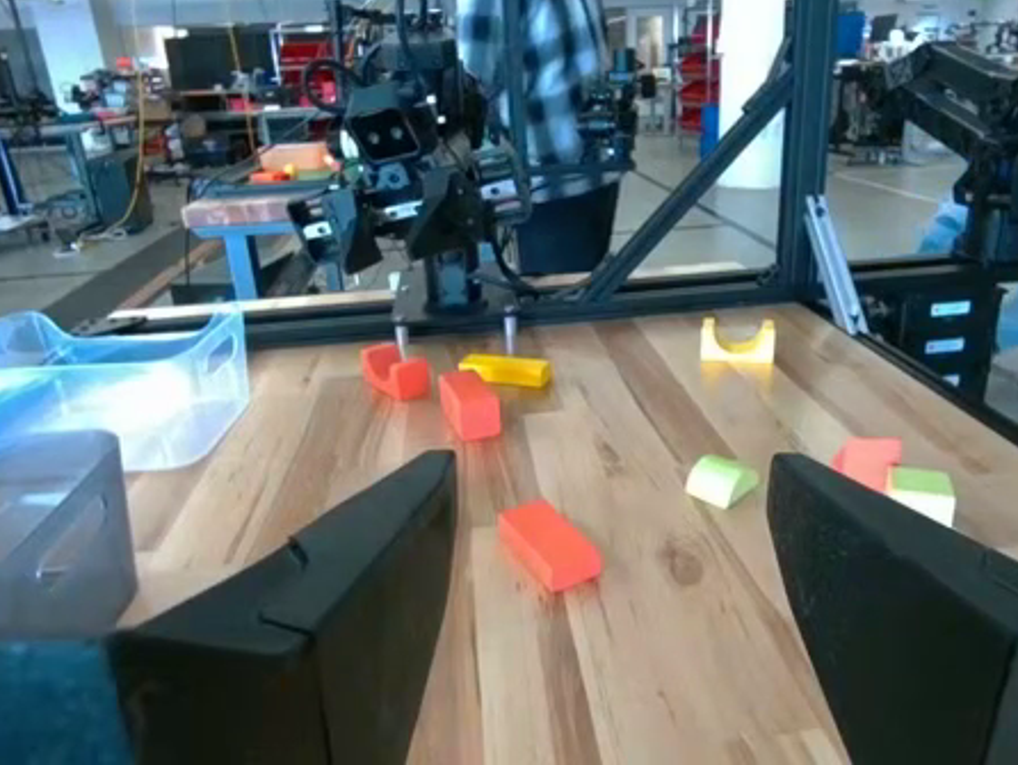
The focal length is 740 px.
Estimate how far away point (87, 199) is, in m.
3.80
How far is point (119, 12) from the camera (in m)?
3.71
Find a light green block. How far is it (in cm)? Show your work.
Position in the image: (720, 480)
Opposite edges: (692, 469), (744, 492)
Span in the image = sqrt((744 - 692)^2 + (492 - 469)^2) = 57 px
Actual span ≈ 3.3 cm
Depth = focal length * actual span / span in the image = 740 * 3.3 / 57 = 42.8 cm
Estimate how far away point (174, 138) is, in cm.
382.3
